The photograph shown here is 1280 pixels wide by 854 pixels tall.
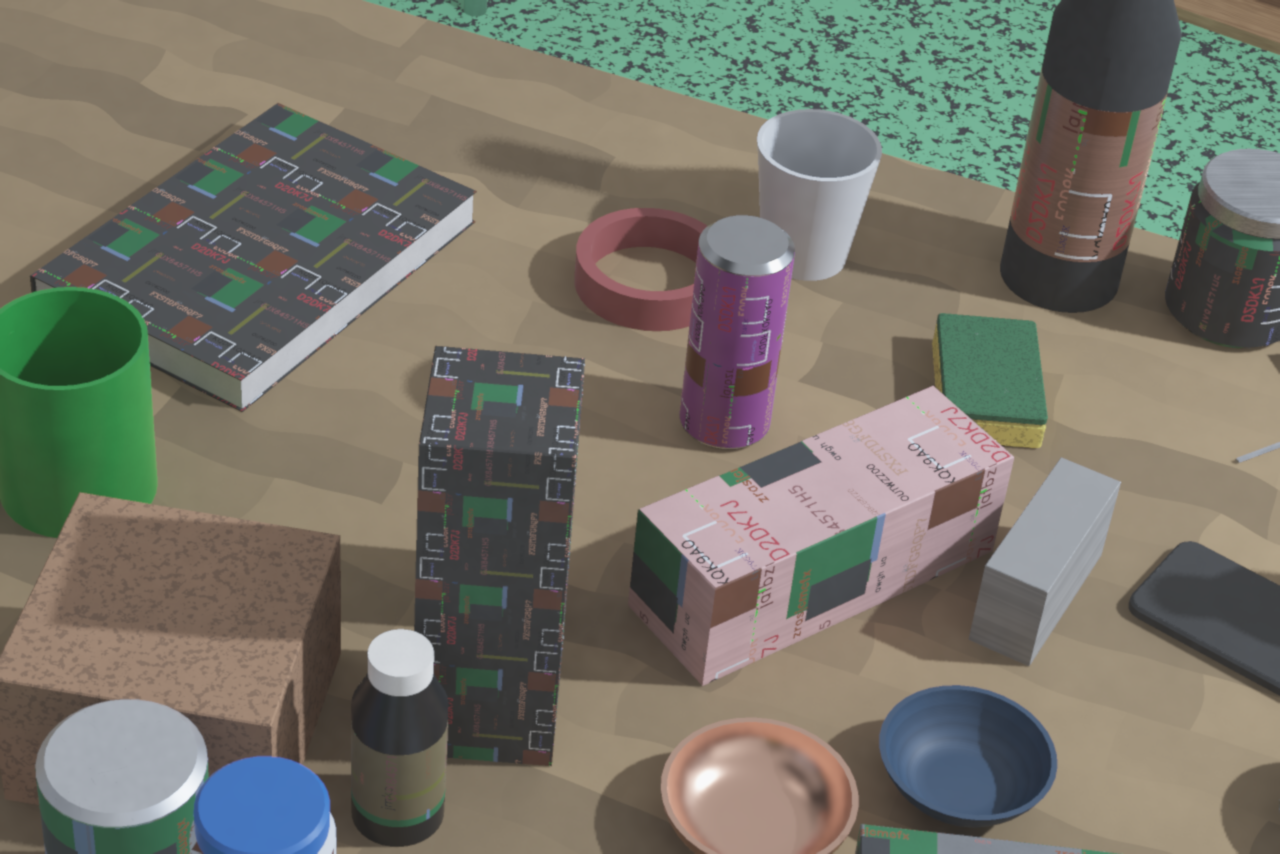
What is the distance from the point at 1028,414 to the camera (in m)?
1.47

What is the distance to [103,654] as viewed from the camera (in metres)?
1.19

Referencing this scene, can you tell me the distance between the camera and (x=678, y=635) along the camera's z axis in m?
1.32

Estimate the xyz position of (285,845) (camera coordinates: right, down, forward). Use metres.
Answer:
(-0.143, 0.169, 1.027)

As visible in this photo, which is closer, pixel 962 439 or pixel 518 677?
pixel 518 677

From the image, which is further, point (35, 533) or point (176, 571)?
point (35, 533)

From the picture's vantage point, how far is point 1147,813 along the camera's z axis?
50.35 inches

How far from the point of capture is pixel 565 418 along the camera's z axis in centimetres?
115.6

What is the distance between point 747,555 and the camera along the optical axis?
1.29 meters

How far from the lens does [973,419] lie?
1471 millimetres

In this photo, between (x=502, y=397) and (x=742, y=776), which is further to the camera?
(x=742, y=776)

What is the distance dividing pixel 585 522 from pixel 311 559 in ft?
0.68

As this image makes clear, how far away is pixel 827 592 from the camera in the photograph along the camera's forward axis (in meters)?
1.34

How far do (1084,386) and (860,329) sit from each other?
0.459 ft

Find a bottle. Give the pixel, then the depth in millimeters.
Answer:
[399, 743], 1178 millimeters

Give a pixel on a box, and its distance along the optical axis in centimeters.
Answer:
[174,631], 120.5 centimeters

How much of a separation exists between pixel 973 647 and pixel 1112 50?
0.36 meters

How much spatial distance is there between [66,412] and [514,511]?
0.29 meters

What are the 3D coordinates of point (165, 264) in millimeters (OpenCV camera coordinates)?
(-283, -97, 1516)
